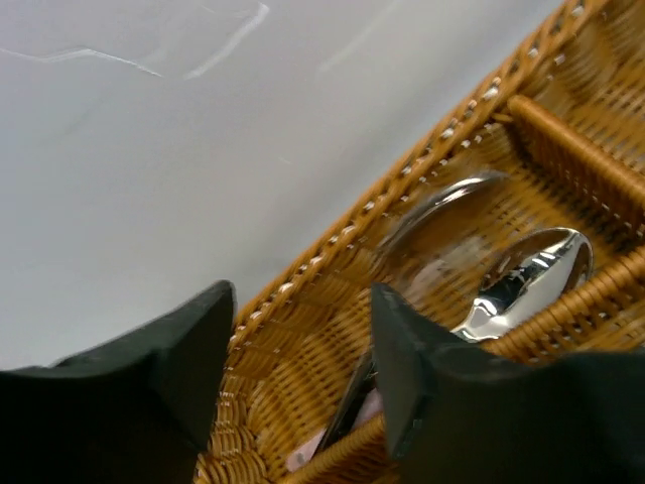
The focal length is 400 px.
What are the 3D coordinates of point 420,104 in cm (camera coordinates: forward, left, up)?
(29.5, -7.9, 10.6)

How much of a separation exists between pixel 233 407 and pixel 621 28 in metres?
0.312

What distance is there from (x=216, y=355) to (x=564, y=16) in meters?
0.203

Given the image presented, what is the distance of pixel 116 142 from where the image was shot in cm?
23.0

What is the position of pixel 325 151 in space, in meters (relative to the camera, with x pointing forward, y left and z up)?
(0.294, -0.007, 0.070)

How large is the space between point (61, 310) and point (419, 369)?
0.316 metres

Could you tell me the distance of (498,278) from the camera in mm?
193

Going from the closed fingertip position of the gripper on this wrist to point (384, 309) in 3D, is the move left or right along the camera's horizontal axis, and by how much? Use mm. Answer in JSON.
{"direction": "right", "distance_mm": 26}

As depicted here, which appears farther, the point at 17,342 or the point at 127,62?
the point at 17,342

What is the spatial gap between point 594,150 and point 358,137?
0.559ft

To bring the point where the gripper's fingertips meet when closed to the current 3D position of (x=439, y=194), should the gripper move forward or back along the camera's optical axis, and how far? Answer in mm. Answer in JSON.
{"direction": "forward", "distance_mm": 63}

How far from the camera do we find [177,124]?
237 millimetres

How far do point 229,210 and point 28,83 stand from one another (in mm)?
141

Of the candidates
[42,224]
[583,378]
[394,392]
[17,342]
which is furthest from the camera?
[17,342]

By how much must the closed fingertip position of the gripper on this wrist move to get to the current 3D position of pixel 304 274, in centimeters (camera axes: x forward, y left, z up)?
(8.2, 0.1, 0.0)

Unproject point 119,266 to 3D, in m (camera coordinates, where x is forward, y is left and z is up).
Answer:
(0.296, 0.147, -0.016)

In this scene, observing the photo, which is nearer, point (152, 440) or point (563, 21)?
point (152, 440)

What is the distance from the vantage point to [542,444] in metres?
0.040

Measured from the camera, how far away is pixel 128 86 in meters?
0.211

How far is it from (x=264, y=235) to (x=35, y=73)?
185 millimetres

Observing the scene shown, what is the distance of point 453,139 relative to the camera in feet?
0.634

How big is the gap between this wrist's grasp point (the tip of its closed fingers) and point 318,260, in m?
0.080

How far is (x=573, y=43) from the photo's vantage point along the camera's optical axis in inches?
7.02

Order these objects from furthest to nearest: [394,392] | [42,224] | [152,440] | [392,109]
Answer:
[392,109] > [42,224] > [394,392] > [152,440]

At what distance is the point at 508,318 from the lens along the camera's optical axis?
182mm

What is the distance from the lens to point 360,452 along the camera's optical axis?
181mm

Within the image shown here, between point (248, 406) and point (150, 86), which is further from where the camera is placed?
point (248, 406)
